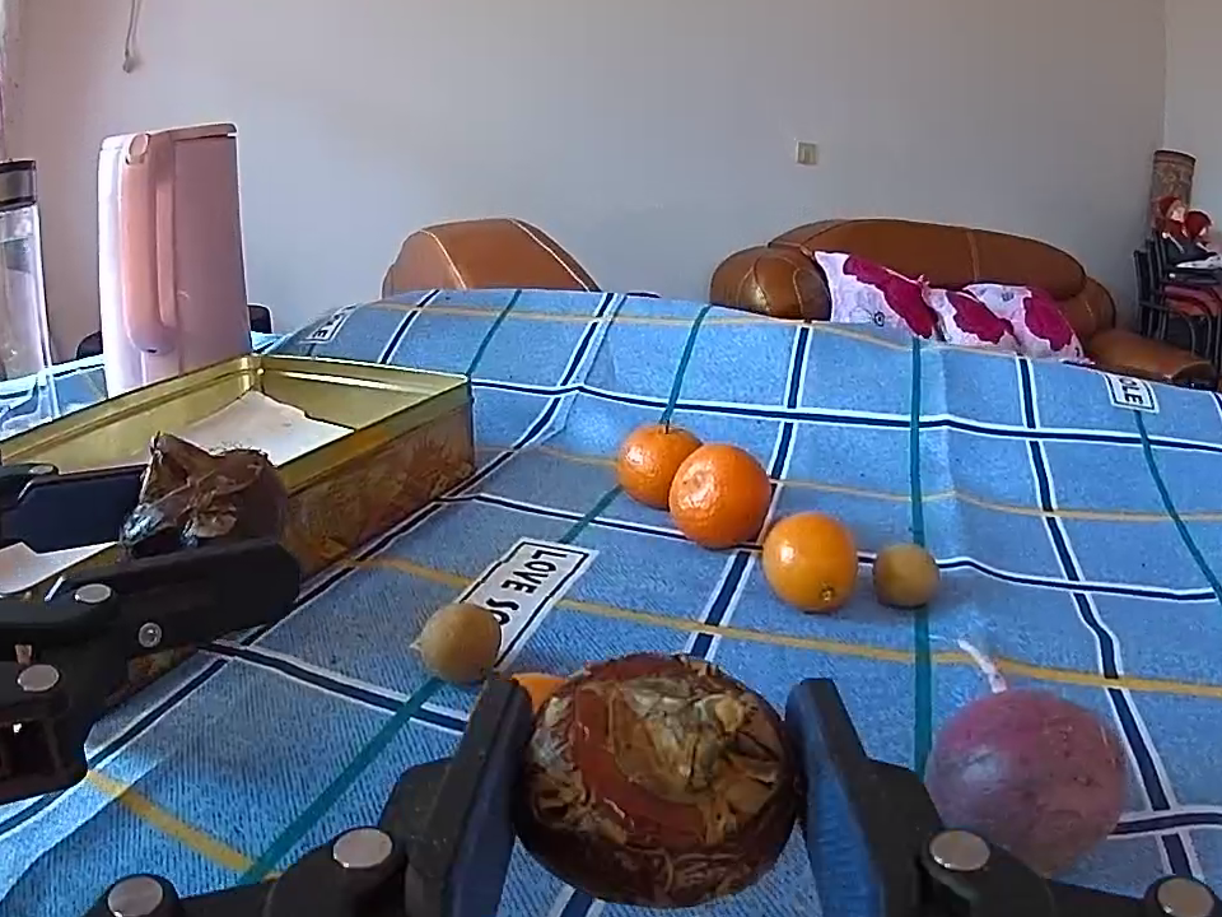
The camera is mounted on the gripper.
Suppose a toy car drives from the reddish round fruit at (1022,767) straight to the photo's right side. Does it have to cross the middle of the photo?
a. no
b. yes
a

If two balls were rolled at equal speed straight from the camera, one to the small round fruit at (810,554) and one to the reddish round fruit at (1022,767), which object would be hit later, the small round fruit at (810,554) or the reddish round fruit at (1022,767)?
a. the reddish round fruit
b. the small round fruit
b

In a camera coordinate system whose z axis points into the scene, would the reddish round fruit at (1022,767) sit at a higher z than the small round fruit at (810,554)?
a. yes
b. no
b

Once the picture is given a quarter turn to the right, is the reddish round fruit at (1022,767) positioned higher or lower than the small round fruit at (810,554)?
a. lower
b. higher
a

